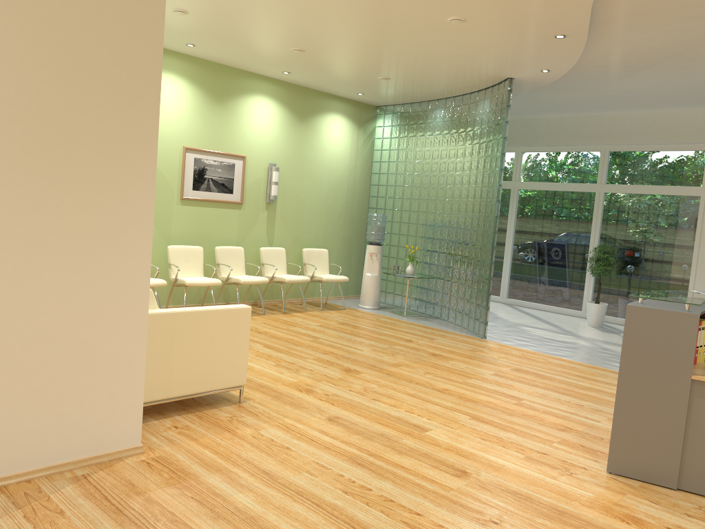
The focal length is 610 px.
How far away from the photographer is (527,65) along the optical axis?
705cm

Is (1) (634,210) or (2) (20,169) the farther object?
(1) (634,210)

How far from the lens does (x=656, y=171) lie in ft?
32.4

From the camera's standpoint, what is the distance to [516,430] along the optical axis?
4510 millimetres

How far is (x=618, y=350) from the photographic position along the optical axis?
7947mm

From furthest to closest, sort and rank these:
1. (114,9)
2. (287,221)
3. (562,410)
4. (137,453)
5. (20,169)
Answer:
(287,221) → (562,410) → (137,453) → (114,9) → (20,169)

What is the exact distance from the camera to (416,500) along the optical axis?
10.7 ft

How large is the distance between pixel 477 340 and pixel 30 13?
6.24 meters

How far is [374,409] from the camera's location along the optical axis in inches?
186

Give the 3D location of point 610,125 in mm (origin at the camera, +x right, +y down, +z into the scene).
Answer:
(4339, -2346, 10275)

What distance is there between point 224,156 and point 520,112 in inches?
213

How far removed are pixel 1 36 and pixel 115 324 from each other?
4.99 ft

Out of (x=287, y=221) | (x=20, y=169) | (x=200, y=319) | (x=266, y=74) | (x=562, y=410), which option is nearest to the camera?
(x=20, y=169)

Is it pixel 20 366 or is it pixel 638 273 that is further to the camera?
pixel 638 273

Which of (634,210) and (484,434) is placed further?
(634,210)

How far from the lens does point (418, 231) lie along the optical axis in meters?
9.79

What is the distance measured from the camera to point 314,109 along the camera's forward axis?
9553 mm

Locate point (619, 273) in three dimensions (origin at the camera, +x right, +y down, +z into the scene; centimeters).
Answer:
(451, 15, 1030)

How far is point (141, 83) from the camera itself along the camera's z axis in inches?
130

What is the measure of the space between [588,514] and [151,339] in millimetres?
2814

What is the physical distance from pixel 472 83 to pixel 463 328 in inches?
133

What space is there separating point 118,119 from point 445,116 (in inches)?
268

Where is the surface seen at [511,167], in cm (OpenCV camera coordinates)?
(306, -187, 1171)
